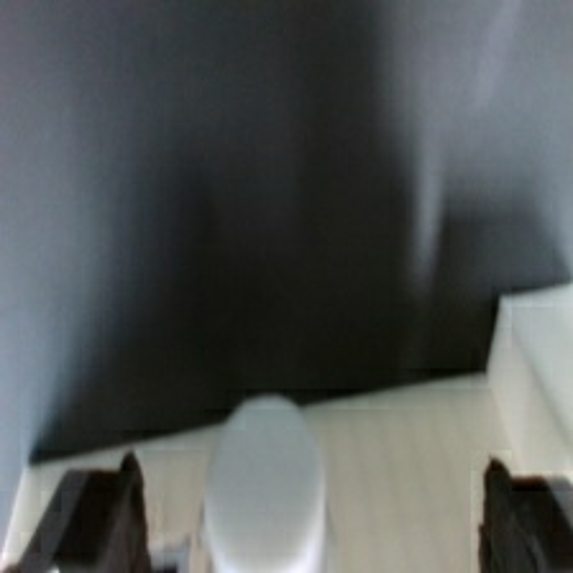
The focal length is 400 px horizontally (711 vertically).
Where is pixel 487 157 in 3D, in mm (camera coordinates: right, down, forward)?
(43, -15, 88)

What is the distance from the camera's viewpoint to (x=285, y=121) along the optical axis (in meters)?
0.08

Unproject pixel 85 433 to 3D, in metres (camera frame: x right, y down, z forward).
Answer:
(-0.051, 0.021, 0.102)

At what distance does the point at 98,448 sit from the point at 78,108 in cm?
5.3

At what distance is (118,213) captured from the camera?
8.2cm

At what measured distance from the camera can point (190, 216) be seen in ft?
0.28

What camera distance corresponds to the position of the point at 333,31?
7.4 cm

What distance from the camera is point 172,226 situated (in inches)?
3.31

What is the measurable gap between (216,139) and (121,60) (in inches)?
0.71

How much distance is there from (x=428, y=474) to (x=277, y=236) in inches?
1.92

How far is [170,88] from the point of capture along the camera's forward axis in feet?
0.24

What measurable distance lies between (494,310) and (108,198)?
0.305 feet

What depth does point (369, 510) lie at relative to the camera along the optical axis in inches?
3.66

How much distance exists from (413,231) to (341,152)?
0.02m

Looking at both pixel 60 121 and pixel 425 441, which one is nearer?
pixel 60 121

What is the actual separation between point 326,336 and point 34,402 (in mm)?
70

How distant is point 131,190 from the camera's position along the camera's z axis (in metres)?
0.08

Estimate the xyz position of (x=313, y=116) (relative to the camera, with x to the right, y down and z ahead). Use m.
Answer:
(0.005, -0.018, 0.080)

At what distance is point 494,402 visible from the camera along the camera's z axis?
10.7cm

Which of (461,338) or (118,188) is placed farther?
(461,338)
